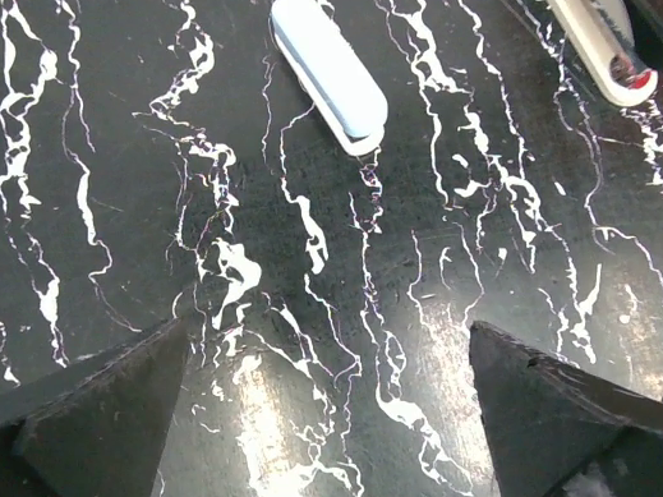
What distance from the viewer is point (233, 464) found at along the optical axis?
1.019ft

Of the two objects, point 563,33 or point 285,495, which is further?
point 563,33

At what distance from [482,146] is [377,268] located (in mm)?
110

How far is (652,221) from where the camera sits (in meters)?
0.332

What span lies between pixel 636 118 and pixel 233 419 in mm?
338

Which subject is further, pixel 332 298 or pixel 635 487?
pixel 332 298

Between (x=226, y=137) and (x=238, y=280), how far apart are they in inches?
3.82

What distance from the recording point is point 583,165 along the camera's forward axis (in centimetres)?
33.7

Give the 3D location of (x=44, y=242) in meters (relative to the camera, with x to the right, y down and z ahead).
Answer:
(-0.191, -0.004, 0.328)

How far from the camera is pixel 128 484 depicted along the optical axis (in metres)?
0.106

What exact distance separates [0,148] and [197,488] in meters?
0.262

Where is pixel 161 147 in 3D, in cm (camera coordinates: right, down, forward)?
(-11.4, -6.8, 33.7)

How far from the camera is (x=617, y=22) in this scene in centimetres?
31.3

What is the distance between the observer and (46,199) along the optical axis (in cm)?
33.2

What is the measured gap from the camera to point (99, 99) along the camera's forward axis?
1.120 ft

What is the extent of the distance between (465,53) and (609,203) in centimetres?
14.2

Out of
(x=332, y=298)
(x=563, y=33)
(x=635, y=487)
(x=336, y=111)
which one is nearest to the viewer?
(x=635, y=487)

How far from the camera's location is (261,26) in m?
0.349

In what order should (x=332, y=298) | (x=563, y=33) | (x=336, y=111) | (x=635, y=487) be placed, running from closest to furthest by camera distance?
(x=635, y=487), (x=336, y=111), (x=332, y=298), (x=563, y=33)

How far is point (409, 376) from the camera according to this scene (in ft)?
1.045

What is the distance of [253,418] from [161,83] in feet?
0.764

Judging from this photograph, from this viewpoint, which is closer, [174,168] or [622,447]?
[622,447]

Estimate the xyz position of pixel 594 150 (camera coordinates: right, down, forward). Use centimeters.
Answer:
(17.8, -6.7, 33.8)
